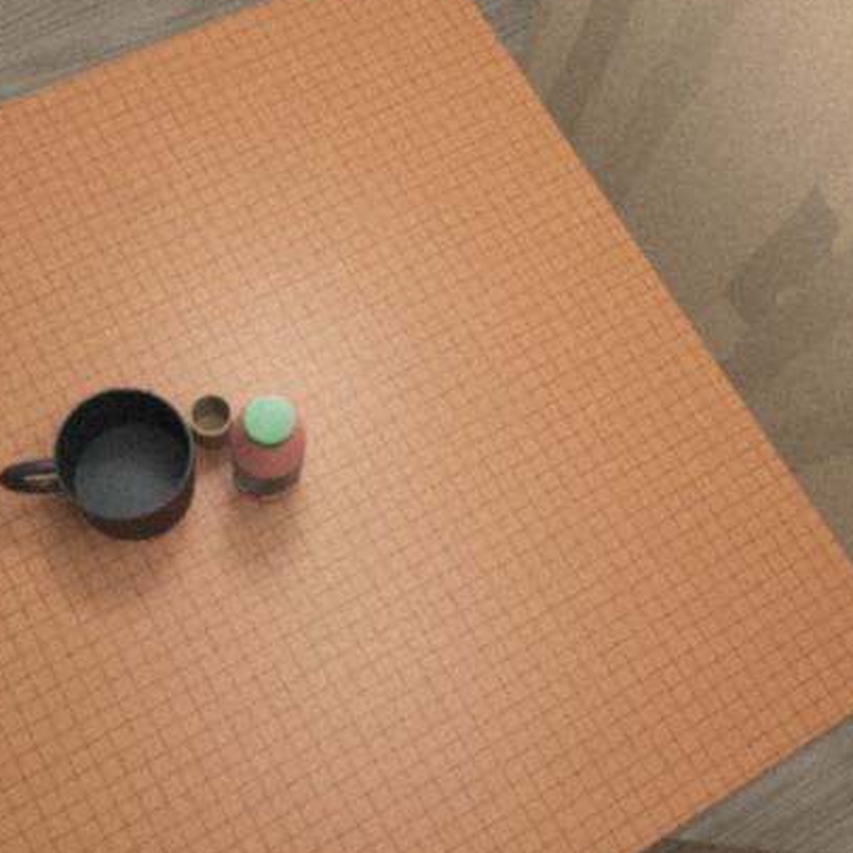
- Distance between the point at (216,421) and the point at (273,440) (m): 0.128
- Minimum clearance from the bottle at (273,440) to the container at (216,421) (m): 0.009
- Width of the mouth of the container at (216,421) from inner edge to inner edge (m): 0.026
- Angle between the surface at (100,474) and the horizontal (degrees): 0
